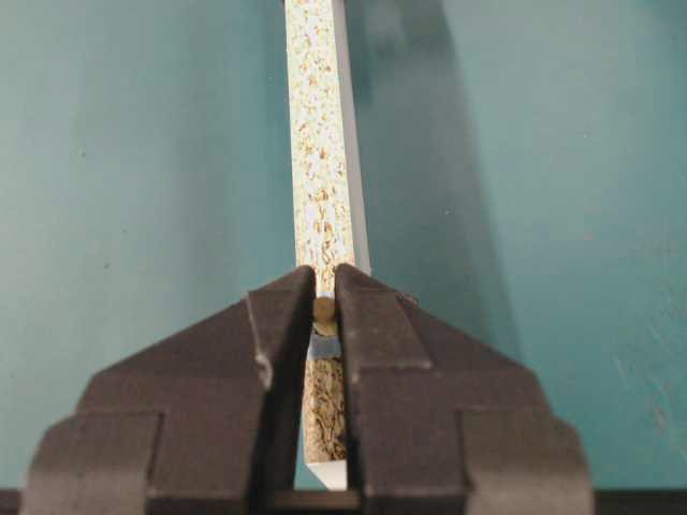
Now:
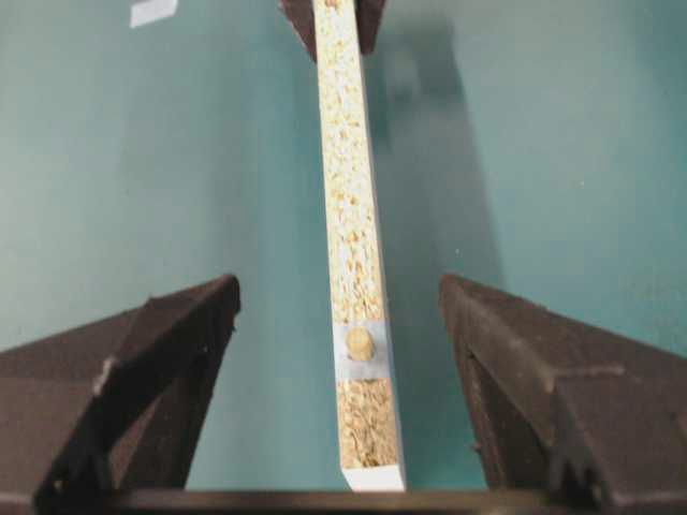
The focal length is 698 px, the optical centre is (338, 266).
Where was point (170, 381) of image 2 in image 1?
on the gripper
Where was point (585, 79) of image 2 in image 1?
out of view
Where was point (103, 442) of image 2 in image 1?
on the gripper
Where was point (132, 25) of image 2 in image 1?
out of view
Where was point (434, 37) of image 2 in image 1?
out of view
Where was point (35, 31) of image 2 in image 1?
out of view
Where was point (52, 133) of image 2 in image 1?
out of view
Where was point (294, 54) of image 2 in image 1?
out of view
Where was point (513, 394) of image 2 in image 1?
on the gripper
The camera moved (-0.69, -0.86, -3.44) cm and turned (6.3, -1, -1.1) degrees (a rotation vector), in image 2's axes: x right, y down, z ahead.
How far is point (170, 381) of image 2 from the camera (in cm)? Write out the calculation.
Match in image 1: it moves with the camera, so can't triangulate
Depth by eye ≈ 12.0 cm
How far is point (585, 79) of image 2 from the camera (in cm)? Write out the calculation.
Match in image 1: out of view, so can't triangulate
Depth by eye ≈ 30.1 cm
